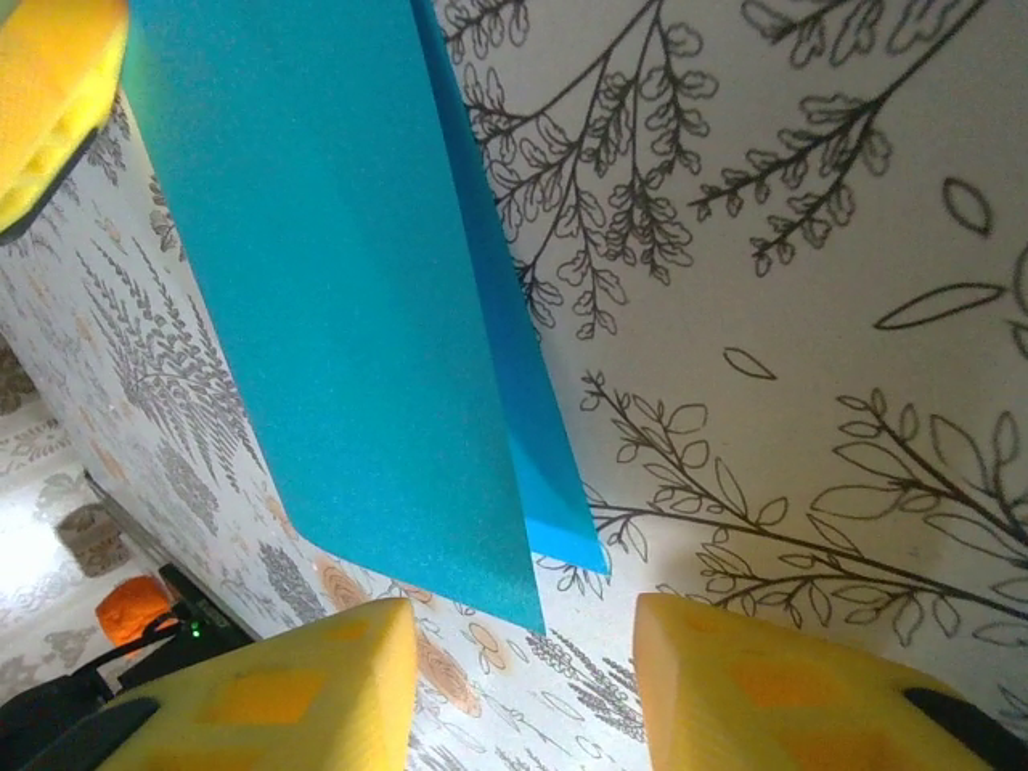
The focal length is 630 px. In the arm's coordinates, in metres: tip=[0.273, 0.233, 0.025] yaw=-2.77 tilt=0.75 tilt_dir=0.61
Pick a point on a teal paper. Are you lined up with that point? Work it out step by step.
Teal paper: at (294, 137)
Where the gripper would land if lowered straight down: (584, 566)
Gap right in the image ≈ -0.056 m
Gap up in the image ≈ 0.059 m
Image right, in the arm's axes = (cos(yaw), sin(yaw)) = (cos(-2.77), sin(-2.77)) = (-0.932, -0.363)
Image up, in the arm's axes = (-sin(yaw), cos(yaw)) = (0.363, -0.932)
Move = gap right × image right + gap up × image up = -0.056 × (-0.932, -0.363) + 0.059 × (0.363, -0.932) = (0.074, -0.035) m
New position = tip + move = (0.273, 0.233) + (0.074, -0.035) = (0.347, 0.198) m
Distance to move = √(0.074² + (-0.035)²) = 0.082 m
Lined up (within 0.02 m)? 0.082 ≥ 0.02, so no
